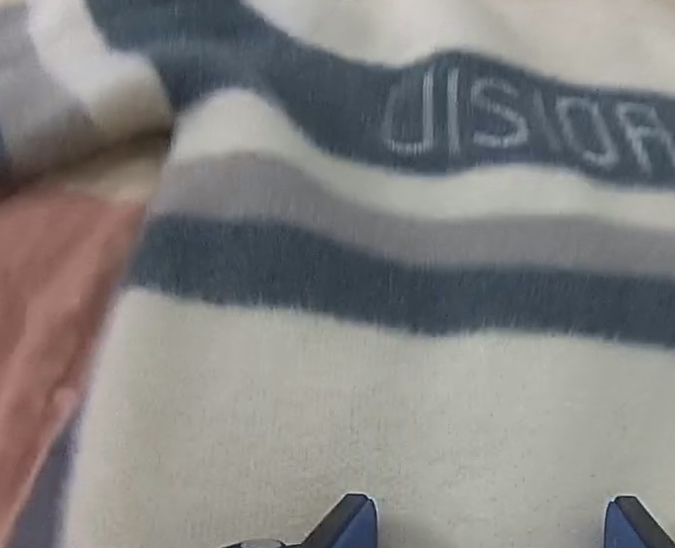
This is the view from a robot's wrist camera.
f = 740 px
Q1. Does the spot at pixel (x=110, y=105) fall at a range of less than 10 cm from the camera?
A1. No

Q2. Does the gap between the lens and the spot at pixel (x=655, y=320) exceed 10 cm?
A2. Yes

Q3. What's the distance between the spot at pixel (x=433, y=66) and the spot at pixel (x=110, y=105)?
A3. roughly 14.3 cm

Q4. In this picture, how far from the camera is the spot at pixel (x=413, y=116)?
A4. 30.3 cm, roughly.

